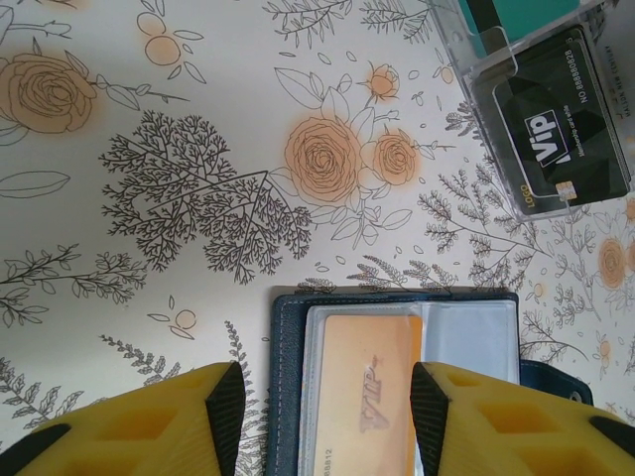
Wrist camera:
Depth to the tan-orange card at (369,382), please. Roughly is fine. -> I'd estimate 17 cm.
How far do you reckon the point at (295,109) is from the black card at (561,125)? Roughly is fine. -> My estimate is 15 cm.
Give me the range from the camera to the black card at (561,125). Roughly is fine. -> Maybe 21 cm.
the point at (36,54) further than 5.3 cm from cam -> Yes
